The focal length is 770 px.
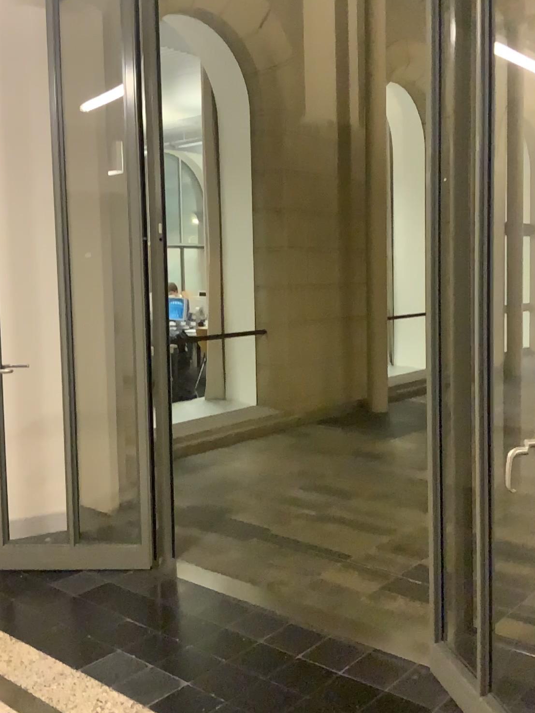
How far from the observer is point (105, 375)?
4754mm

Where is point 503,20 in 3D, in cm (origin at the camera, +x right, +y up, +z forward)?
(68, 97, 216)

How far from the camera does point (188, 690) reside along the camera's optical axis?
283 centimetres

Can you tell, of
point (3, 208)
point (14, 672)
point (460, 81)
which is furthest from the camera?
point (3, 208)

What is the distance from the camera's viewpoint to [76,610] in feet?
11.4

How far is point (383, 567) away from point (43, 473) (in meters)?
2.06

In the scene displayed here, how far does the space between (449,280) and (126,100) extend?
1915 mm

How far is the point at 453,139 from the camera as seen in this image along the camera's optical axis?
2.83m

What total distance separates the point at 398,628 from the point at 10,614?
1.69m

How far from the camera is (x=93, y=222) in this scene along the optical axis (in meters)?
4.65

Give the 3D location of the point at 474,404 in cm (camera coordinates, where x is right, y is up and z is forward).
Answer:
(77, -18, 285)

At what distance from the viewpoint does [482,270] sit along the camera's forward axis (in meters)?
2.80

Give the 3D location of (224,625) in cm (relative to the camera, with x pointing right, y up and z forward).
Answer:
(-18, -113, 332)

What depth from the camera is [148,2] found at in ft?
12.1

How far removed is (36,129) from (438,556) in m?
3.18

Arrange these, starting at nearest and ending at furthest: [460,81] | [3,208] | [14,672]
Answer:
[460,81]
[14,672]
[3,208]

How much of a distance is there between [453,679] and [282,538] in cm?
166

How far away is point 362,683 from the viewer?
9.29ft

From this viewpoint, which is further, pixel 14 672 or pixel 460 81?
pixel 14 672

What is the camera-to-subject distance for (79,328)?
4641 mm

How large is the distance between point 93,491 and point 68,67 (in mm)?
2520
